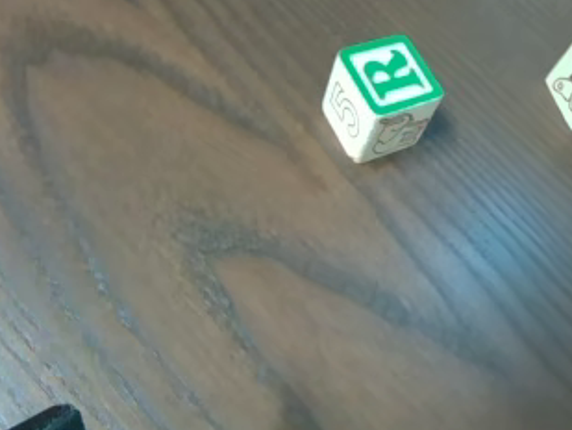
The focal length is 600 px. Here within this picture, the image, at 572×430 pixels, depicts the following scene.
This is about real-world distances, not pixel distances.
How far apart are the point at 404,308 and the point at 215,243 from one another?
66mm

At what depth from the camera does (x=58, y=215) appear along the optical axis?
0.199m

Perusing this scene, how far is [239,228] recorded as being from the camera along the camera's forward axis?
8.05 inches

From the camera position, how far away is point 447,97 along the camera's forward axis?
24.3cm

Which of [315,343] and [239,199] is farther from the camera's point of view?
[239,199]

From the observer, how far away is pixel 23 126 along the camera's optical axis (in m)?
0.212

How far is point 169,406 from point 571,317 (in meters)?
0.140

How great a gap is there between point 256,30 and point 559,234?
0.144 metres

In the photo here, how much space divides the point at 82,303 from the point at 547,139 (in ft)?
0.613

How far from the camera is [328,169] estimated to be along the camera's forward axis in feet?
0.721

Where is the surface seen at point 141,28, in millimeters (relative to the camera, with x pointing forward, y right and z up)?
(238, -53, 70)

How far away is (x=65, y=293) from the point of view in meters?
0.188

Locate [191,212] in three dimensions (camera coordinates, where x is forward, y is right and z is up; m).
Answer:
(0.205, -0.030, 0.001)

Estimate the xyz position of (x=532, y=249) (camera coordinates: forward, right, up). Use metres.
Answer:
(0.215, 0.093, -0.013)

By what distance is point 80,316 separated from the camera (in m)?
0.185

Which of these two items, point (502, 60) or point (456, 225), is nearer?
point (456, 225)

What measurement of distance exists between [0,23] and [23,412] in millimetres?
138

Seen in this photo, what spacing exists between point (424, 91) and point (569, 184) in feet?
0.258

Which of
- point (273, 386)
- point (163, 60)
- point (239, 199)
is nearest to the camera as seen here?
point (273, 386)

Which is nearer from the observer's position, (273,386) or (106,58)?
(273,386)

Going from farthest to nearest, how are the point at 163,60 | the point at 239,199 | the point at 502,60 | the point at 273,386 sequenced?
the point at 502,60 → the point at 163,60 → the point at 239,199 → the point at 273,386

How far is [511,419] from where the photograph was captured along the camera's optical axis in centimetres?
18.5

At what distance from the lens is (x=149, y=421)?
6.84 inches
